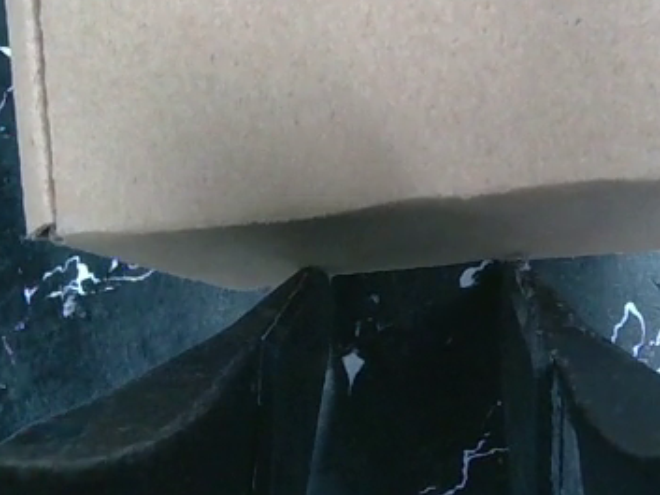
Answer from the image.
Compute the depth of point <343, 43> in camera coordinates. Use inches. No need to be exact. Approx. 4 inches
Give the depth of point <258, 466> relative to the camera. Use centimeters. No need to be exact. Approx. 10 centimeters
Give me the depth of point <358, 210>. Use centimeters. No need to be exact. Approx. 10 centimeters
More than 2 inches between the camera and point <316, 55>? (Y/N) Y
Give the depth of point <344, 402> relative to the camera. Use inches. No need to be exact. Approx. 6 inches
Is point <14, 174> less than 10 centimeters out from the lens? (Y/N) N
